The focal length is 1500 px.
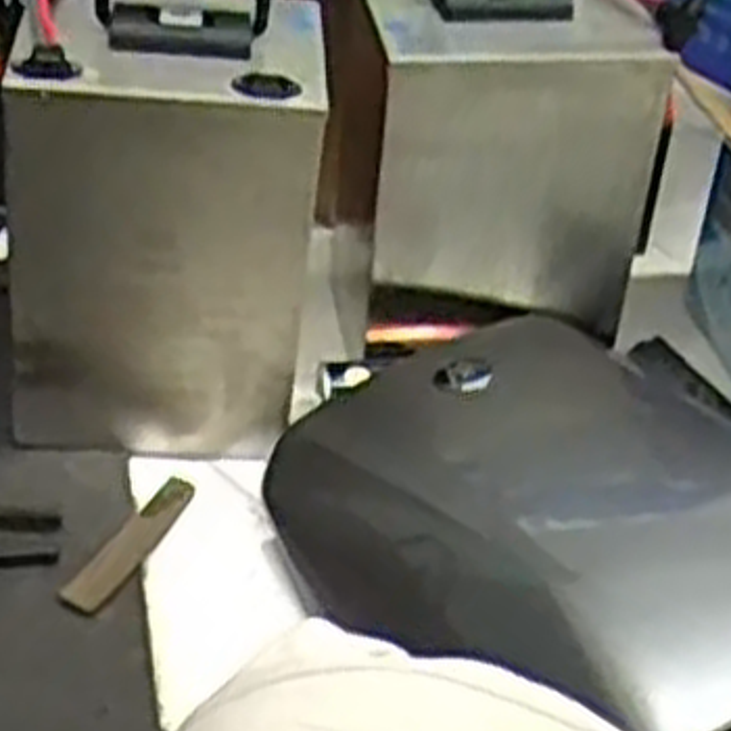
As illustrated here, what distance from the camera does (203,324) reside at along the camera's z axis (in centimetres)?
112.6

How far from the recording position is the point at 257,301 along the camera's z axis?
1.111m

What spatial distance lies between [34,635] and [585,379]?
0.450 metres

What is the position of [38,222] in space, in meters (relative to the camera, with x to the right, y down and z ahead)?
(-0.234, -0.102, 1.063)

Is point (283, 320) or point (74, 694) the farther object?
point (283, 320)

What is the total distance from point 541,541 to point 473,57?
0.365 meters

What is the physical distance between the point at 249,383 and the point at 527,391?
21.4 cm

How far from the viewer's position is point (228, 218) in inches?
41.72

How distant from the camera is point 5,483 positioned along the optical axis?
1149 mm

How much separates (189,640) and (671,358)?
497mm

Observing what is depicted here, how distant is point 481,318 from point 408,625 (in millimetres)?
257

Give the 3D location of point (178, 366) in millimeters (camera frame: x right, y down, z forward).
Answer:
(-144, 1, 1150)

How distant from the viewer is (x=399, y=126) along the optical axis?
114.1 centimetres

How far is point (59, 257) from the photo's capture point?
108.4cm

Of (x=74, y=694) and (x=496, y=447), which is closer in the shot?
(x=74, y=694)

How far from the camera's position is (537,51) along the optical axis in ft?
3.657

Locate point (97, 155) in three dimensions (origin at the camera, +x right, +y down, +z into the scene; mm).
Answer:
(-185, -144, 1023)

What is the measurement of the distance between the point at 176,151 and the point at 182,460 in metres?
0.264

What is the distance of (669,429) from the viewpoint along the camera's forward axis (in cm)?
111.3

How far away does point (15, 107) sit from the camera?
99.2cm

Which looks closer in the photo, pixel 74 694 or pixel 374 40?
pixel 74 694
